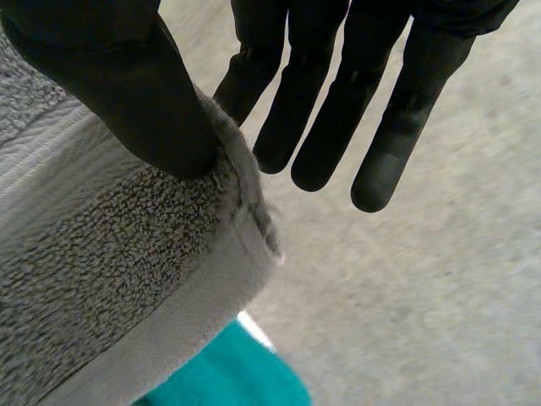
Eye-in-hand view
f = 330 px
Operator: From the camera, how far is point [462, 244]? Reply in plain English.
Robot: That's 609 mm.
Operator: Find the depth of point [395, 312]. Reply in plain English.
Robot: 667 mm from the camera.
Operator: how far apart point [395, 312] and point [481, 67]
Reply in plain English.
Robot: Approximately 472 mm.
Operator: What depth does the camera see point [481, 67] at? Reply in plain English.
Robot: Looks like 544 mm.
Operator: How far away from the viewer does point [302, 204] sit? Reply in plain English.
Robot: Looks like 662 mm.
